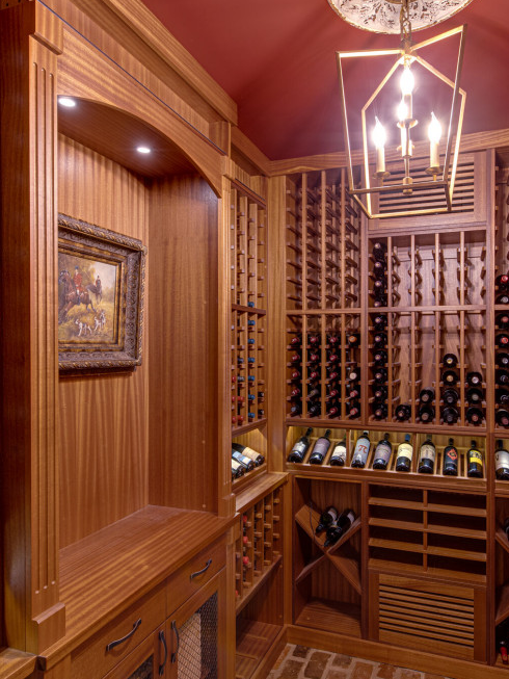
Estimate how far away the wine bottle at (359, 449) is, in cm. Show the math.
Edges: (367, 431), (357, 467)
Actual size ≈ 22.6 cm
Size in the image = sqrt((367 - 357)^2 + (467 - 431)^2) = 37 px
Focal length ≈ 480 px
Distance = focal length * actual size / size in the image = 480 * 22.6 / 37 = 293.2 cm
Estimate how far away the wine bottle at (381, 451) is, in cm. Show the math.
Edges: (385, 432), (379, 469)
Actual size ≈ 21.8 cm
Size in the image = sqrt((385 - 379)^2 + (469 - 432)^2) = 37 px
Distance = focal length * actual size / size in the image = 480 * 21.8 / 37 = 282.8 cm
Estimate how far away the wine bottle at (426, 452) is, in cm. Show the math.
Edges: (429, 436), (425, 473)
Actual size ≈ 21.0 cm
Size in the image = sqrt((429 - 425)^2 + (473 - 436)^2) = 37 px
Distance = focal length * actual size / size in the image = 480 * 21.0 / 37 = 272.4 cm
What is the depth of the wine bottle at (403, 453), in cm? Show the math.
Edges: (407, 434), (402, 471)
Actual size ≈ 21.5 cm
Size in the image = sqrt((407 - 402)^2 + (471 - 434)^2) = 37 px
Distance = focal length * actual size / size in the image = 480 * 21.5 / 37 = 278.9 cm
